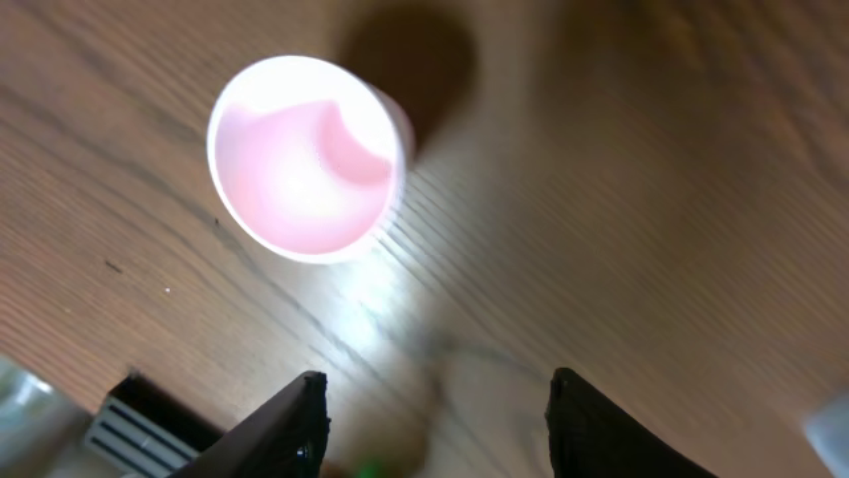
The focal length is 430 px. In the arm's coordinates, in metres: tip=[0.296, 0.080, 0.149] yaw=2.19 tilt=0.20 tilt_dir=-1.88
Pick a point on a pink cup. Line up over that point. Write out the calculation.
Pink cup: at (307, 158)
Where the gripper would land: (459, 215)
Error right in the image ≈ -0.085 m
Error up in the image ≈ 0.032 m
Image right, in the arm's axes = (cos(yaw), sin(yaw)) = (cos(2.19), sin(2.19)) = (-0.580, 0.814)
Image up, in the arm's axes = (-sin(yaw), cos(yaw)) = (-0.814, -0.580)
Move = error right × image right + error up × image up = -0.085 × (-0.580, 0.814) + 0.032 × (-0.814, -0.580) = (0.023, -0.088) m
Goal = tip + move = (0.296, 0.080) + (0.023, -0.088) = (0.319, -0.008) m
Distance to move = √(0.023² + (-0.088)²) = 0.091 m
Lined up already (within 0.02 m)? 0.091 ≥ 0.02, so no
